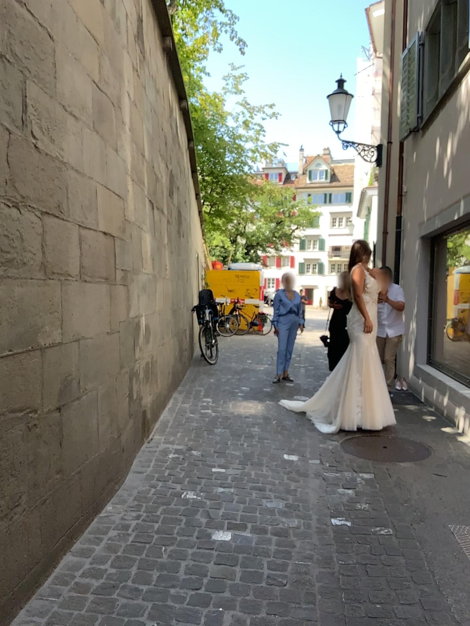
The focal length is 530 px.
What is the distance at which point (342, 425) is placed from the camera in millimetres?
4863

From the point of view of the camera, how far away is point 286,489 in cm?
340

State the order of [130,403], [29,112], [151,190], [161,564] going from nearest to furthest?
[29,112] → [161,564] → [130,403] → [151,190]

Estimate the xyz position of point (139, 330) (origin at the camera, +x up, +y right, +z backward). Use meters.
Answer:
(-0.15, -0.75, -4.06)

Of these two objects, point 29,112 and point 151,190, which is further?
point 151,190

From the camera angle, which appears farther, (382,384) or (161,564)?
(382,384)

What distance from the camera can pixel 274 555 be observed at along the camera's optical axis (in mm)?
2586

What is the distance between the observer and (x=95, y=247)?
301 cm

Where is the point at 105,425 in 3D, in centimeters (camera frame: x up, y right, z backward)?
(-68, -78, -313)

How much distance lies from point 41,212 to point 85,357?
84 centimetres

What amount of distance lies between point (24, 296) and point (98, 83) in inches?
64.3

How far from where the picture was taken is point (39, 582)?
2.23m

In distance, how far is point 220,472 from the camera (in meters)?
3.63

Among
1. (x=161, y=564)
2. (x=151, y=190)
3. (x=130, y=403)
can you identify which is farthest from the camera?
(x=151, y=190)

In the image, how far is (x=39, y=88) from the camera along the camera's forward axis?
2.34 metres

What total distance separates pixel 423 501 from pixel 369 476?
0.48 meters

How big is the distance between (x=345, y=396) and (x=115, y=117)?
310 cm

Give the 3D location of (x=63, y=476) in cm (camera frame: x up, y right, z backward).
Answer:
(-79, -82, -251)

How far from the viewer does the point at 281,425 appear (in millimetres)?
4961

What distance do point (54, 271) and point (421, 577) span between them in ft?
7.19

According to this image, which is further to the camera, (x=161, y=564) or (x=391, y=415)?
(x=391, y=415)

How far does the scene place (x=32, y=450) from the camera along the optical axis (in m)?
2.21

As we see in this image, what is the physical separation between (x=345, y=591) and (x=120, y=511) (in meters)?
1.31
